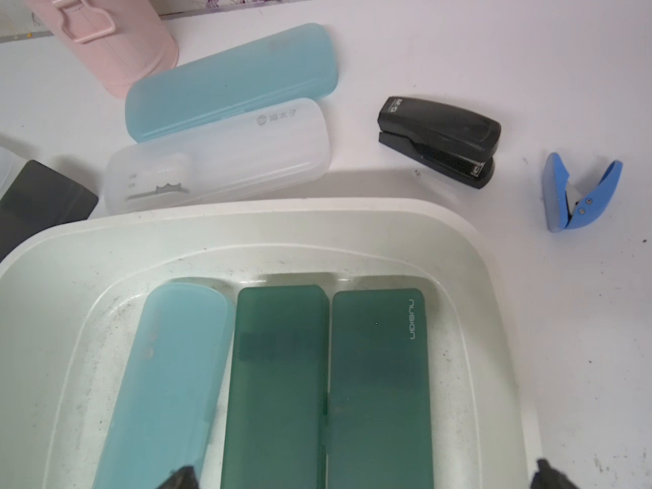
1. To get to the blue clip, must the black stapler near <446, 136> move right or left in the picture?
right
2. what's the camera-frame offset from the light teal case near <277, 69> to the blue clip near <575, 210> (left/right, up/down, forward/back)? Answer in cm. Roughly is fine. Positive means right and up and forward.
(25, -15, -9)
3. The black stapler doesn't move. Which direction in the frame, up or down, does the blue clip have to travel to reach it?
up
